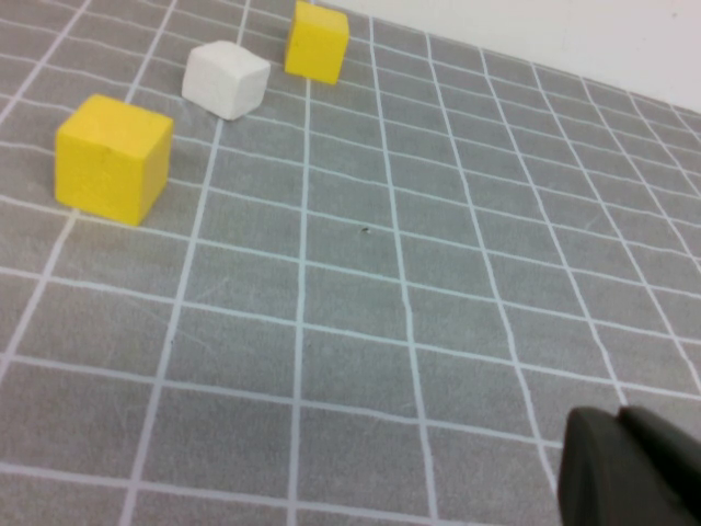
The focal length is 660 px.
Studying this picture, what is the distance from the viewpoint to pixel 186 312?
23.9 centimetres

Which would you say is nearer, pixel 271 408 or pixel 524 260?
pixel 271 408

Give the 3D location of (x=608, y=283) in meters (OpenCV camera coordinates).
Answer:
(0.135, 0.006, 0.336)

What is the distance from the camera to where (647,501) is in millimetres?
83

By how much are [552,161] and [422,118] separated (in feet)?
0.28

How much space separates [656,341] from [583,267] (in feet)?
0.16

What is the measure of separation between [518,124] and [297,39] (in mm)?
155

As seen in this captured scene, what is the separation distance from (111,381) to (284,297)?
7.5cm

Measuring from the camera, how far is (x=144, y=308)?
0.23 m

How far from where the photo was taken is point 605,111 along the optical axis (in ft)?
1.60

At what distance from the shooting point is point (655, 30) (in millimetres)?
497

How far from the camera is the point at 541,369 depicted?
0.28 m

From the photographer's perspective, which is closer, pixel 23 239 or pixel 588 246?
pixel 23 239

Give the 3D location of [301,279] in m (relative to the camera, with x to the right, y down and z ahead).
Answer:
(-0.016, 0.003, 0.269)

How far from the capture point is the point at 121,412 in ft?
0.67

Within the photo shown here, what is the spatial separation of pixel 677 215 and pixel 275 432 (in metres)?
0.31

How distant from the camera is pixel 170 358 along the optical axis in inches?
8.76

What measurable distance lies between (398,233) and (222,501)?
157 millimetres

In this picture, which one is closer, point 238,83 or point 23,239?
point 23,239

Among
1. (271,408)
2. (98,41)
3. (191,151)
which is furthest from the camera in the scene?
(98,41)

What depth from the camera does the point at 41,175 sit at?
26.5 centimetres

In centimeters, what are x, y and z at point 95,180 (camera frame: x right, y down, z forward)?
(-9.2, -3.4, 24.8)

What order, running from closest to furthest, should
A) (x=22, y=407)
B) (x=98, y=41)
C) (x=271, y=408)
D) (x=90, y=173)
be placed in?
(x=22, y=407) < (x=271, y=408) < (x=90, y=173) < (x=98, y=41)
